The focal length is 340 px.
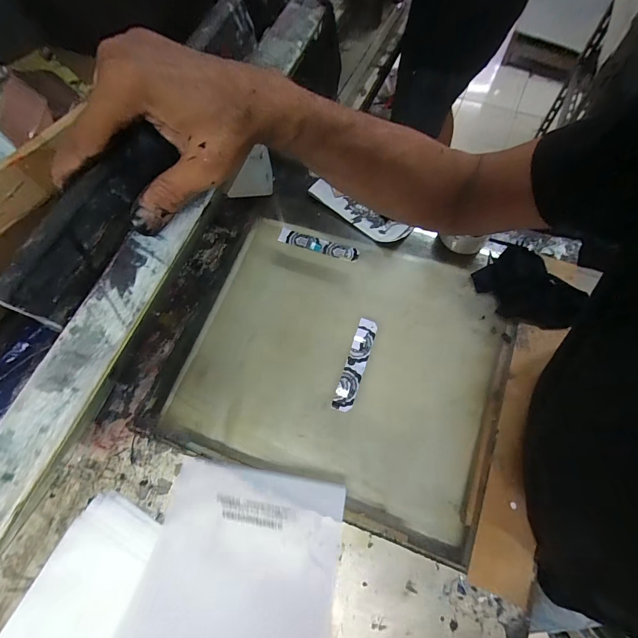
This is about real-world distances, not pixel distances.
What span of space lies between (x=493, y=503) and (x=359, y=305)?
14.10 inches

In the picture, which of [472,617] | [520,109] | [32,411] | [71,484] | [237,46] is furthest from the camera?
[520,109]

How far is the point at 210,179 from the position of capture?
20.2 cm

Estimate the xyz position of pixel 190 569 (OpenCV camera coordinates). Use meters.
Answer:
(-0.169, 0.330, 0.442)

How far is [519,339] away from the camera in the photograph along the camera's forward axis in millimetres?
555

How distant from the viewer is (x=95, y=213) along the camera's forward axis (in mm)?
209

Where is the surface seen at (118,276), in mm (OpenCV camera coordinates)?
(-122, -26, 205)

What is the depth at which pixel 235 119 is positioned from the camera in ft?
0.69

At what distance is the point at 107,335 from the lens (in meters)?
0.20

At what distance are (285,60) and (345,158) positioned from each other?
0.10 metres

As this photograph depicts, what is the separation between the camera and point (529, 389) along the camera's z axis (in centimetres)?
51.6

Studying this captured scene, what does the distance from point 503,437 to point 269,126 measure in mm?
510

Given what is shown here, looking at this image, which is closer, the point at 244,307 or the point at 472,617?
the point at 472,617

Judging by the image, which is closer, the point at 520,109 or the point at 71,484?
the point at 71,484

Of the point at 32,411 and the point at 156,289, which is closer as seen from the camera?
the point at 32,411

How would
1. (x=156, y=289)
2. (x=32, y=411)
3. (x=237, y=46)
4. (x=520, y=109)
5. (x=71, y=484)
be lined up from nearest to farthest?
(x=32, y=411) < (x=156, y=289) < (x=237, y=46) < (x=71, y=484) < (x=520, y=109)

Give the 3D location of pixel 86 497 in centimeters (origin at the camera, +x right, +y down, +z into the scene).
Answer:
(-34.3, 26.2, 49.4)

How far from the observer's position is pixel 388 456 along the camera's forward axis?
537 mm

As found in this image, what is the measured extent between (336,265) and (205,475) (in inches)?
16.50

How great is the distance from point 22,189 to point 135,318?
315 millimetres

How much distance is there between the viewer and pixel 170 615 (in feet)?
1.34

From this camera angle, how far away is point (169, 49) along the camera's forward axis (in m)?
0.20

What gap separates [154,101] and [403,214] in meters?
0.22
